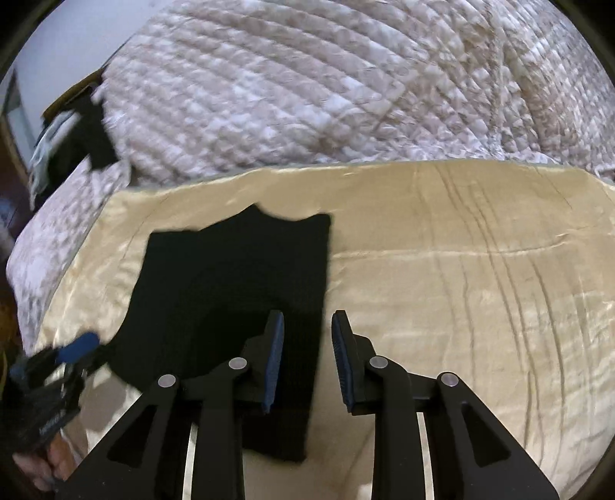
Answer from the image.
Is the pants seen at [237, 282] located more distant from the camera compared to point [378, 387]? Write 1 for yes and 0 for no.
1
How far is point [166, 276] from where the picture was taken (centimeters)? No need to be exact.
20
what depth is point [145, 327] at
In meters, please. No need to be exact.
0.17
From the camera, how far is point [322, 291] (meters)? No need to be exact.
0.16
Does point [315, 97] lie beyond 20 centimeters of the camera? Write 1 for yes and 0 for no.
1
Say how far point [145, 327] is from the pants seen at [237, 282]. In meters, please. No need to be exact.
0.10
